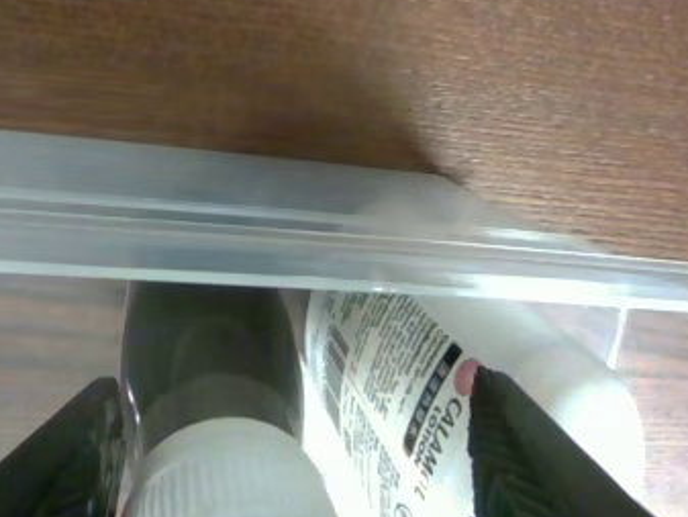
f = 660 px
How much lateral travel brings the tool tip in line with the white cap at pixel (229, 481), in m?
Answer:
left by 0.005
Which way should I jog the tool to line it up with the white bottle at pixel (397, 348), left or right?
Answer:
right
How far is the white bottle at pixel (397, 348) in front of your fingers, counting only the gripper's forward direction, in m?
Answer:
0.036
